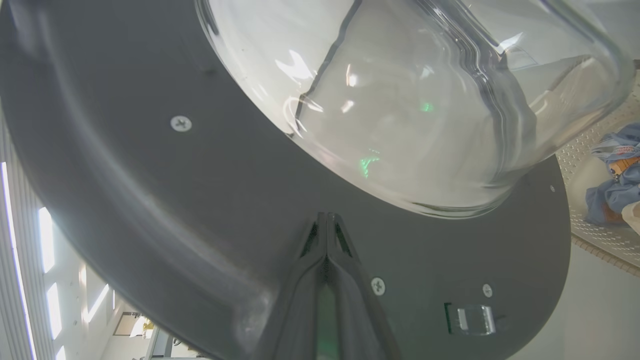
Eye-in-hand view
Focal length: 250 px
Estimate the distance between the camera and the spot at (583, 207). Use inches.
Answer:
15.4
